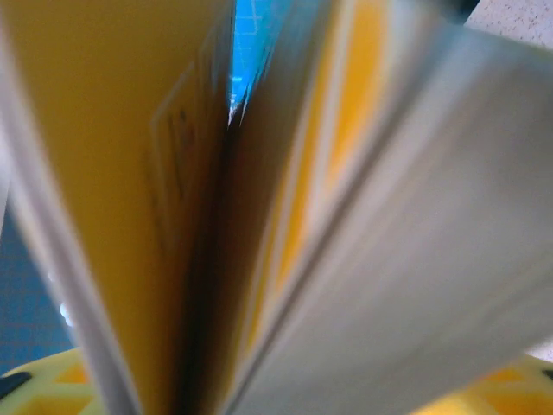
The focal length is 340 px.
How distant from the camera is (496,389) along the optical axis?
5.9 cm

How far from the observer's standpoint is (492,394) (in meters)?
0.06

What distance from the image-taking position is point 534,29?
0.38m

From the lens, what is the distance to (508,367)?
0.212 feet

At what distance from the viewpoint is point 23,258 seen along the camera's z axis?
19.41 inches

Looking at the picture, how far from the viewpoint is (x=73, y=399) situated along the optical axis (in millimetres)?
59

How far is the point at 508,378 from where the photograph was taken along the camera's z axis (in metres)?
0.06

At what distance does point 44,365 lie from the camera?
0.217 ft

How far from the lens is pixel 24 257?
493mm
